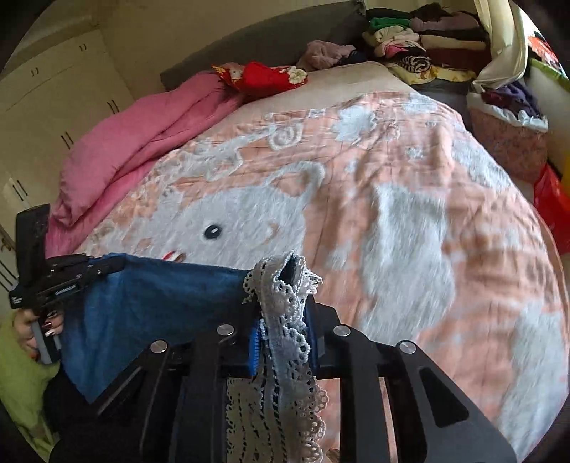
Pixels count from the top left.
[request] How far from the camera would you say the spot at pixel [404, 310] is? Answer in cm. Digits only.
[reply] 13.6
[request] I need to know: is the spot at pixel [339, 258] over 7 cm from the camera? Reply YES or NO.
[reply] YES.
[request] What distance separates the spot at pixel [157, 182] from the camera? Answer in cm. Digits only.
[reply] 50.9
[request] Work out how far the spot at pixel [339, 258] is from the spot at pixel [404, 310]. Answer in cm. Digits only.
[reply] 7.0
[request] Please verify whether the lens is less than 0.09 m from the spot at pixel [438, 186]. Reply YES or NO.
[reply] NO.
